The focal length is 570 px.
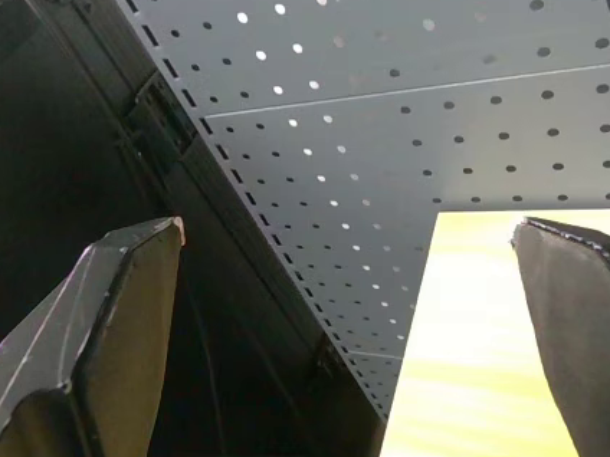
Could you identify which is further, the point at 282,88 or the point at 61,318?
the point at 282,88

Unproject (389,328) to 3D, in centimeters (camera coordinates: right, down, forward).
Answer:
(8.8, 10.4, 60.3)

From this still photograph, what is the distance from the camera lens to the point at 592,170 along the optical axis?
33.5 cm

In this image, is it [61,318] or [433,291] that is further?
[433,291]

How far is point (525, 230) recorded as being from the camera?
4.12 inches

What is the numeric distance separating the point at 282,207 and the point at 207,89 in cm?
13.3

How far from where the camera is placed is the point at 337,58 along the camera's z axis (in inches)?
13.52

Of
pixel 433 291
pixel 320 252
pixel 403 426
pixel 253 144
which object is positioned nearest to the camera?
pixel 403 426

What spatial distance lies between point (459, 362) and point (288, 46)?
213 millimetres

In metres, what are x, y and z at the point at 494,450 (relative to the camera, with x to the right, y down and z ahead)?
(0.088, 0.104, 0.272)

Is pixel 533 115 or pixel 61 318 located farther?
pixel 533 115

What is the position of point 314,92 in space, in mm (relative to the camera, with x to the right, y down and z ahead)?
(6, -91, 375)

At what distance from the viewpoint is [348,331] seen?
0.649m

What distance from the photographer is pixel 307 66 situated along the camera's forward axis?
1.178ft

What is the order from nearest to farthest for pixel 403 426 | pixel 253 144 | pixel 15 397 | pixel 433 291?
pixel 15 397
pixel 403 426
pixel 433 291
pixel 253 144

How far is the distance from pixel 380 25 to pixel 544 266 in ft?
0.815

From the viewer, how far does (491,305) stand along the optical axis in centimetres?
33.3

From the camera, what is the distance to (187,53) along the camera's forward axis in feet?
1.281

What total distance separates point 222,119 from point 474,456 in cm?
28.9

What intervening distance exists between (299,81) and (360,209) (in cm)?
12.9

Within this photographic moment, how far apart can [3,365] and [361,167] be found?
1.198ft

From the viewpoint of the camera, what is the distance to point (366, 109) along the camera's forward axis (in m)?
0.370

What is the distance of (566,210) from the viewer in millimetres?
363
